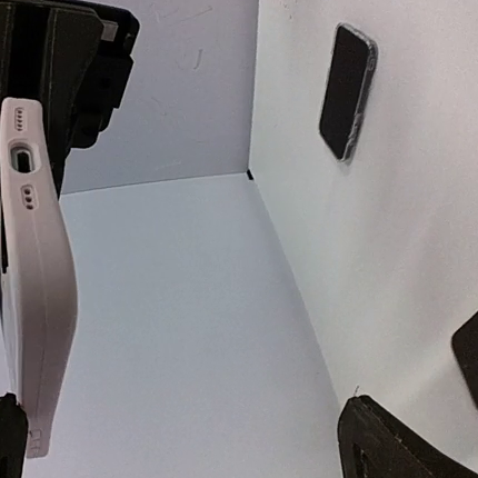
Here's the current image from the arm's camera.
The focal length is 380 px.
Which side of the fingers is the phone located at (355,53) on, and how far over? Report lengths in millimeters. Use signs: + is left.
-173

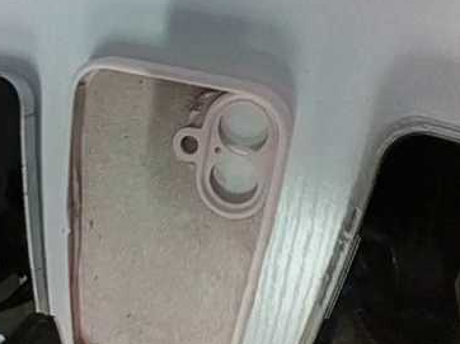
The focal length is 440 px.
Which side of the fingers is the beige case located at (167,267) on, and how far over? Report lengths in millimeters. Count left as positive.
12

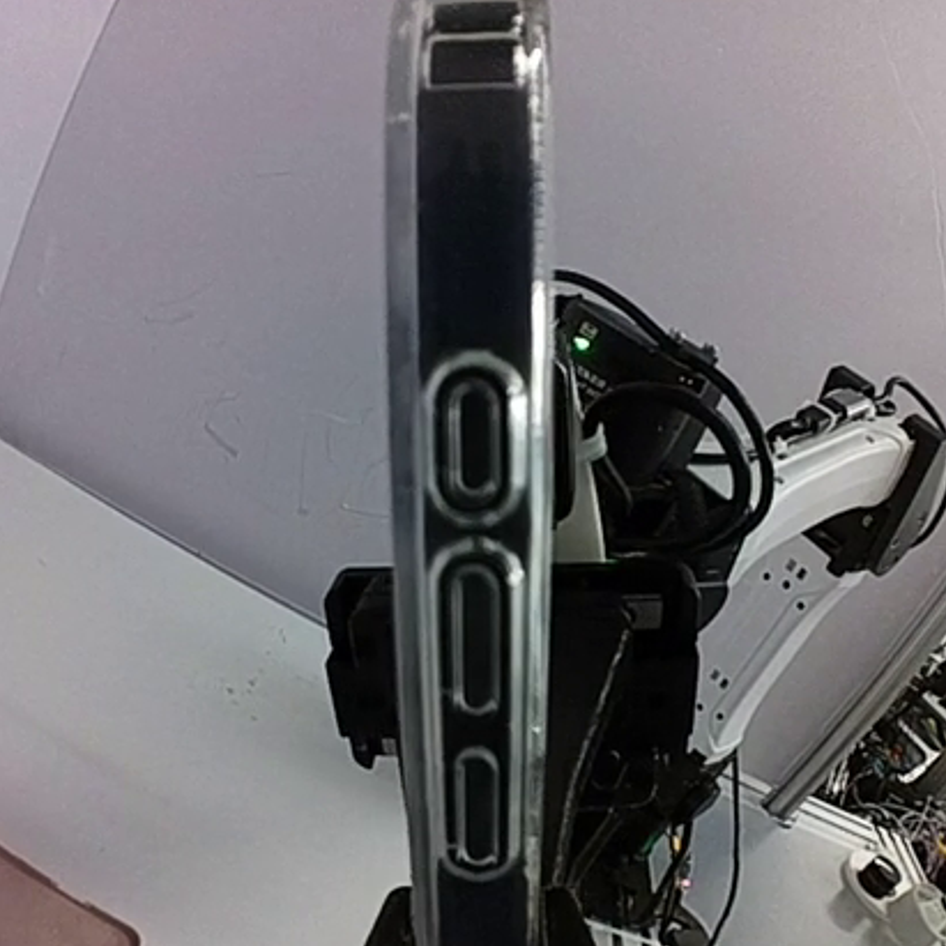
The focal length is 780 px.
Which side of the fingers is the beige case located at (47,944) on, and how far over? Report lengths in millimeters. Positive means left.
247

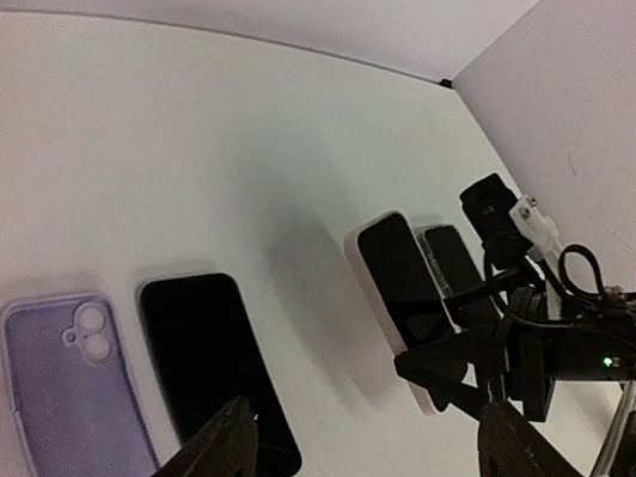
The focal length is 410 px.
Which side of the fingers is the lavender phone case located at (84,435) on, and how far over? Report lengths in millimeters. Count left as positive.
157

